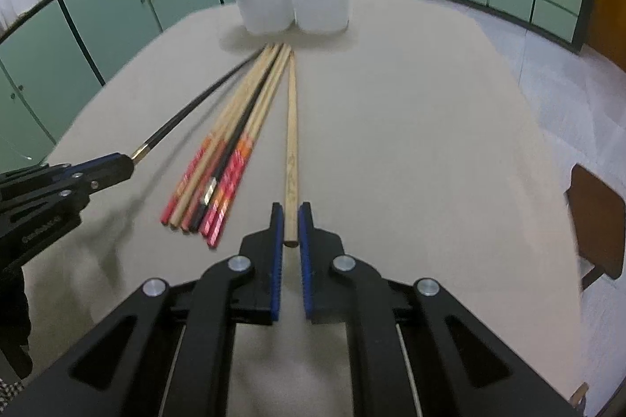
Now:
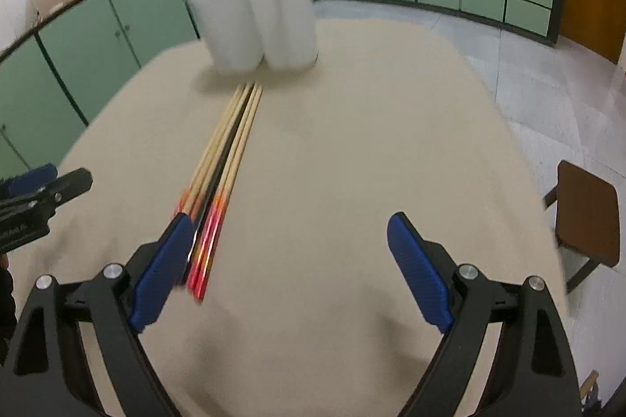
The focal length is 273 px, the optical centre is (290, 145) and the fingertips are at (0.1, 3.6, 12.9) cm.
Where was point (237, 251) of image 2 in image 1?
[257, 199]
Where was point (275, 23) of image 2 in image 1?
out of view
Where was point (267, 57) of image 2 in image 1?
[298, 20]
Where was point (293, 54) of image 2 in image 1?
[324, 19]
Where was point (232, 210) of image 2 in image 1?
[255, 158]
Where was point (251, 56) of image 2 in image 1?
[282, 18]
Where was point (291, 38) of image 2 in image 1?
[323, 2]
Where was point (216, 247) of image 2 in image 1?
[236, 195]
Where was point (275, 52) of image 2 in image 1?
[306, 16]
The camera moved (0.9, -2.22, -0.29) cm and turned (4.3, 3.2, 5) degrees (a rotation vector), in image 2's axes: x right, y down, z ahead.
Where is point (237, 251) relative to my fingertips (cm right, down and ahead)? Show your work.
Match in image 1: (257, 199)
Lens distortion: too large to triangulate
Depth ≈ 17.7 cm
Right of the camera ≈ -3.7 cm
Down from the camera ≈ 7.4 cm
From the fingertips = (right, down, depth) - fingertips = (-3.7, 7.4, 17.7) - (0.1, 3.6, 12.9) = (-3.8, 3.8, 4.8) cm
Would the fingertips close on that exact spot? no
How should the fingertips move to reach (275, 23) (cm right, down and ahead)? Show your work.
Match in image 1: out of view, so can't triangulate
Depth ≈ 29.2 cm
Right of the camera ≈ -1.7 cm
Down from the camera ≈ -14.1 cm
From the fingertips = (right, down, depth) - fingertips = (-1.7, -14.1, 29.2) - (0.1, 3.6, 12.9) = (-1.8, -17.7, 16.3) cm
Would the fingertips close on that exact spot? no
